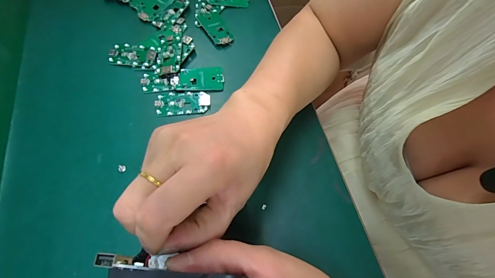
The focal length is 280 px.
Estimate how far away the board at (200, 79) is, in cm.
34.8
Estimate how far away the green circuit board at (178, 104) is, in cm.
33.5
